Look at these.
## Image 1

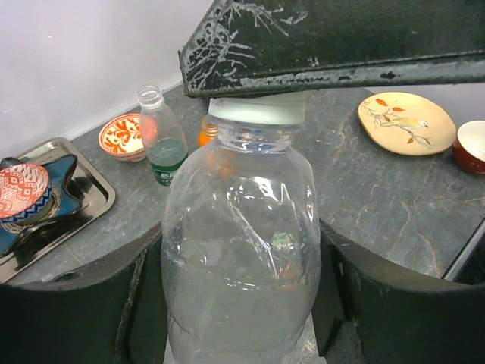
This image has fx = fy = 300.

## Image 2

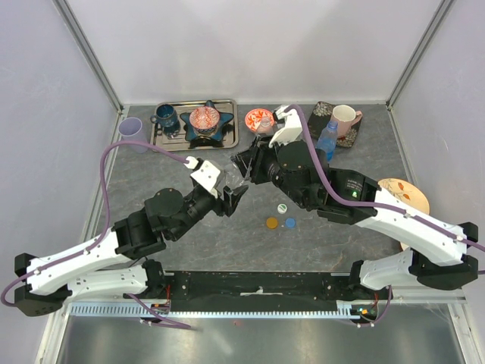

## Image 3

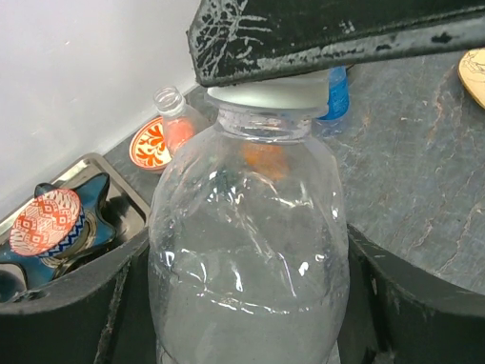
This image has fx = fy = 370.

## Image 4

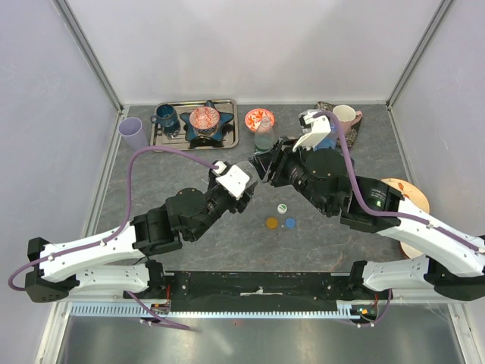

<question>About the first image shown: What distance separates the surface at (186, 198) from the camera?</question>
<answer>~97 mm</answer>
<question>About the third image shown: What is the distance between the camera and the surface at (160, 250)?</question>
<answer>~97 mm</answer>
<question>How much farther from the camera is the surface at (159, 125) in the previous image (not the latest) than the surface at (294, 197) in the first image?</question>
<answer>566 mm</answer>
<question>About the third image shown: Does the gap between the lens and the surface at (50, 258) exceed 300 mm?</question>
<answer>yep</answer>
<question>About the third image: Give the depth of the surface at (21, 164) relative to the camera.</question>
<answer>~678 mm</answer>
